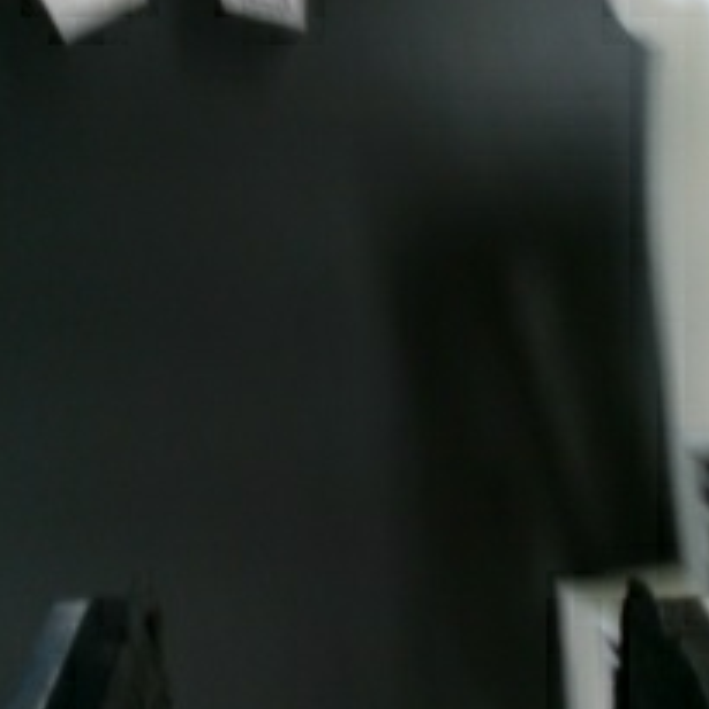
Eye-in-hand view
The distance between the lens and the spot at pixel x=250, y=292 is 20.0 cm.
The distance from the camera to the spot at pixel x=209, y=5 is 20.5 cm.
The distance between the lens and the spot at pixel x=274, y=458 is 19.6 cm.
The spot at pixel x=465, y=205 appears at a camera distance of 21.1 cm.
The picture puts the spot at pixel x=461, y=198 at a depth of 21.2 cm.
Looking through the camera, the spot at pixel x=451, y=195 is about 21.1 cm away.
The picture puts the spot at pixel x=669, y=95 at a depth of 22.4 cm.
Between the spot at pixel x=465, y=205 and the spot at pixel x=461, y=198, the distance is 0.2 cm.
